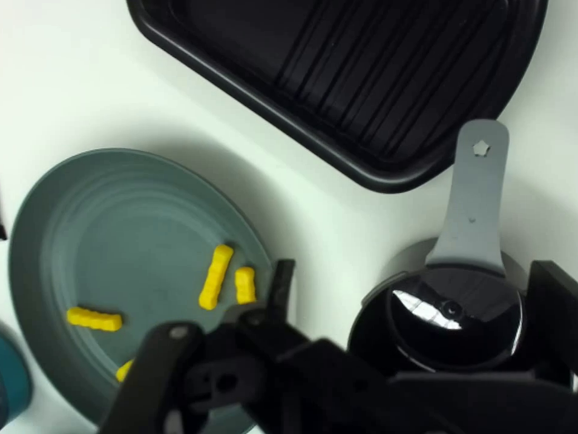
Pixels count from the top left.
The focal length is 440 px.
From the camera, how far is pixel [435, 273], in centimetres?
approx. 22.8 cm
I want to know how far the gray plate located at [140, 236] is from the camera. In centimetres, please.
approx. 38.3 cm
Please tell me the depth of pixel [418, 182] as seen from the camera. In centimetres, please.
approx. 27.0 cm
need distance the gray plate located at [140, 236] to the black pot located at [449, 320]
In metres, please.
approx. 0.257 m
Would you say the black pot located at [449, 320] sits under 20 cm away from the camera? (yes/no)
no
